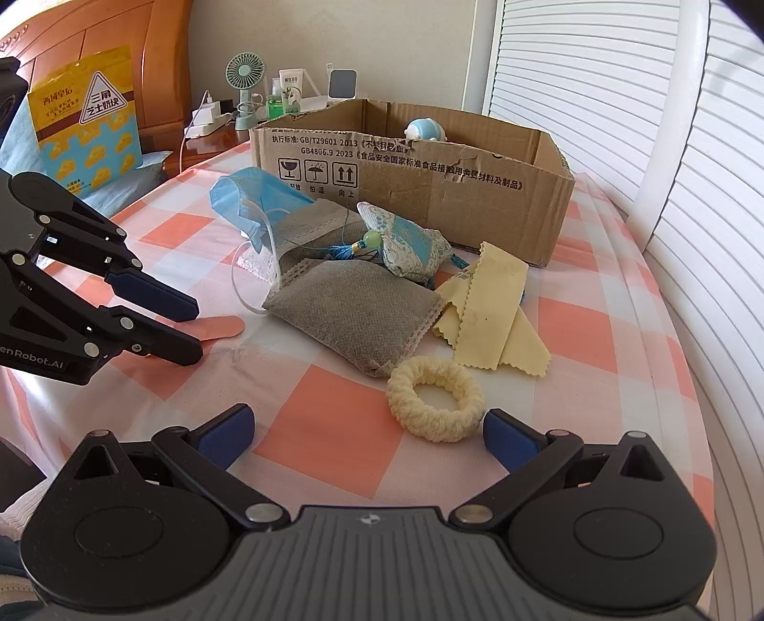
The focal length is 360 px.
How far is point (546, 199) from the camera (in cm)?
21.1
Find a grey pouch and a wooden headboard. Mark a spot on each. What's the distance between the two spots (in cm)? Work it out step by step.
Grey pouch: at (372, 315), depth: about 18.3 cm
Wooden headboard: at (160, 102), depth: about 66.7 cm
Gap across the image: about 79.9 cm
Depth gap = 66.7 - 18.3 = 48.4 cm
Straight-line distance = sqrt(gap across the image^2 + depth gap^2) = sqrt(79.9^2 + 48.4^2) = 93.4 cm
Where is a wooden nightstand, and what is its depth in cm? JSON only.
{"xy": [197, 149], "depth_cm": 65.6}
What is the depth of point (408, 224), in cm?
20.9
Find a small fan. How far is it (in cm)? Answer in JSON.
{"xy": [245, 69], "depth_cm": 67.4}
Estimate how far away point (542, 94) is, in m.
0.581
